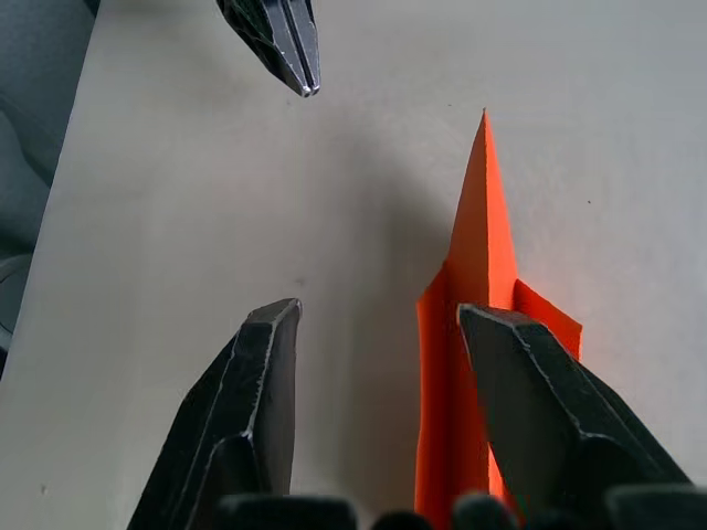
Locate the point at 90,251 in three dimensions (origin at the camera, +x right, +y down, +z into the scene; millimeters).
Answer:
(-109, -5, 176)

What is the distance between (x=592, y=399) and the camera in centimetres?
6.3

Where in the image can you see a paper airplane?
(479, 261)

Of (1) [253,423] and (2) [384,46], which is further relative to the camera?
(2) [384,46]

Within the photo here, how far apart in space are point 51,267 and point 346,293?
0.120m

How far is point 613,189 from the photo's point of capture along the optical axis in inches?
7.25

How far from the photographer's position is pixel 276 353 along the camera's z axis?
2.95 inches

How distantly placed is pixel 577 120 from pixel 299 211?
5.33 inches

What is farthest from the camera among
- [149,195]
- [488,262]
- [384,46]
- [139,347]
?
[384,46]

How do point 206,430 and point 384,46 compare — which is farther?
point 384,46

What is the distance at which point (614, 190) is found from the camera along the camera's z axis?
0.604ft

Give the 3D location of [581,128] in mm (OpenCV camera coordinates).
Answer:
(105, -62, 198)

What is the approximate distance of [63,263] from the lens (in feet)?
0.568

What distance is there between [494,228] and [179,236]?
125 millimetres

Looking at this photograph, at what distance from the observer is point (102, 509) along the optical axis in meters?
0.138

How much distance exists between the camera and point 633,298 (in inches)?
6.46

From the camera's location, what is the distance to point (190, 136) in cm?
20.0

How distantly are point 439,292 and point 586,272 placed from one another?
60 millimetres
